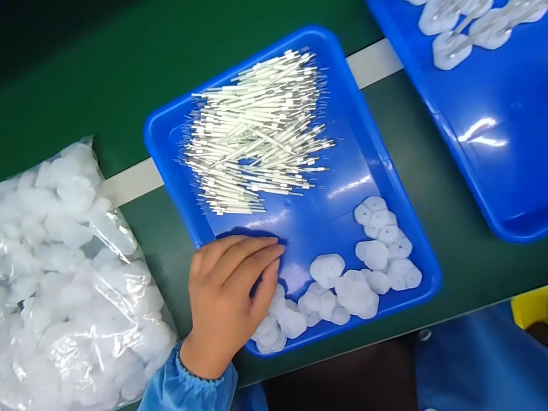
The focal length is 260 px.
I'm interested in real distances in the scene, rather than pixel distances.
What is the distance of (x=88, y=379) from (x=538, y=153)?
0.62m

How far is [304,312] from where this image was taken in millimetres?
317

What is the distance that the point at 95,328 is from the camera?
0.32 metres

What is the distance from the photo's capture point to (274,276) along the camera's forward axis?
29.6 cm

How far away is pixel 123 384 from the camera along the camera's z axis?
0.34m

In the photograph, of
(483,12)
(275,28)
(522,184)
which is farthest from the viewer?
(275,28)

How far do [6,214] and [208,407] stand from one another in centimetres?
36.3

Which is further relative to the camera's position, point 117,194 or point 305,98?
point 117,194

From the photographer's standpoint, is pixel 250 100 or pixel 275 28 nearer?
pixel 250 100

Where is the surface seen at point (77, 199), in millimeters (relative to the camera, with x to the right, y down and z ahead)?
(-257, -8, 335)

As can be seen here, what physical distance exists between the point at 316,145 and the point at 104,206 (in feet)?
0.94

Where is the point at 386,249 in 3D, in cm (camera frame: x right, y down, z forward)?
(13.0, 5.1, 29.5)

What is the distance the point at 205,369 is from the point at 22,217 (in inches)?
12.57

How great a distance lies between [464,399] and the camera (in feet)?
0.76

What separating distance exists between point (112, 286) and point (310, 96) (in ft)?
1.12

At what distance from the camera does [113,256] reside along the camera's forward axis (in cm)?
34.5

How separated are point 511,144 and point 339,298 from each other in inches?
12.15

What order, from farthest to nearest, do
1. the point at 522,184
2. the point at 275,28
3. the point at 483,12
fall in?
the point at 275,28 → the point at 522,184 → the point at 483,12

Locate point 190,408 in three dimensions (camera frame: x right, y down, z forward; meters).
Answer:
(-0.087, 0.212, 0.267)

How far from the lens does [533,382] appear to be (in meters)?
0.24

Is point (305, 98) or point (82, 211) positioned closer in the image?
point (305, 98)

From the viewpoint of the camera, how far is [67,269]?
1.126 feet

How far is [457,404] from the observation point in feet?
0.76
